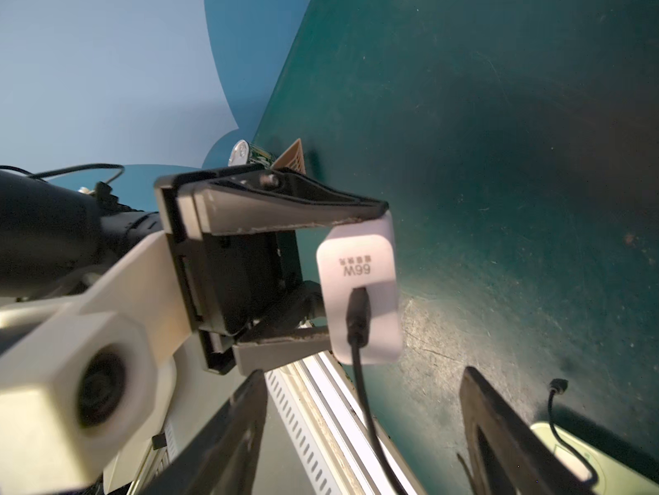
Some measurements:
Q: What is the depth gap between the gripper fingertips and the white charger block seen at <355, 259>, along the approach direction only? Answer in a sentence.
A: That'd be 2.9 centimetres.
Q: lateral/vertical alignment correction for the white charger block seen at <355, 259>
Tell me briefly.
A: Approximately 0.6 centimetres left and 3.2 centimetres up.
